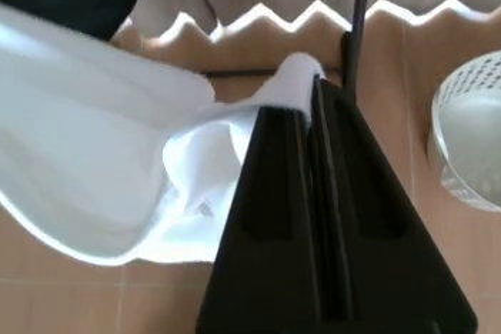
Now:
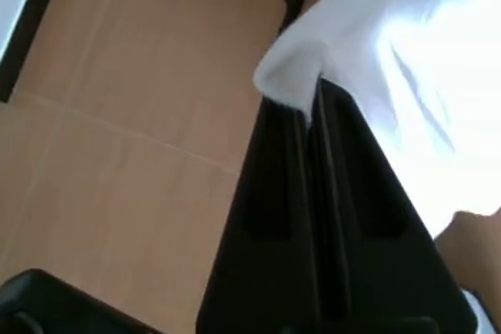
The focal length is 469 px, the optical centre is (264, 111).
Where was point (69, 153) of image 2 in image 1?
out of view
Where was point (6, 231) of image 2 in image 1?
out of view
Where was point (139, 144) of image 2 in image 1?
out of view
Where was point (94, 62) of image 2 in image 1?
out of view
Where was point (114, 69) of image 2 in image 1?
out of view
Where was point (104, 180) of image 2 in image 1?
out of view
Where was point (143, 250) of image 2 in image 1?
out of view
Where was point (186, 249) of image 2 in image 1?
out of view
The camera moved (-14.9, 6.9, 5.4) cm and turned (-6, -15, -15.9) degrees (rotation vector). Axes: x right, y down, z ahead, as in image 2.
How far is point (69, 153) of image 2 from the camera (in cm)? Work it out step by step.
Same point in image 1: out of view, so can't triangulate
Depth by eye ≈ 164.0 cm
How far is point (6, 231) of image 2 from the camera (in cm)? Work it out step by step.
Same point in image 1: out of view, so can't triangulate
Depth by eye ≈ 161.5 cm
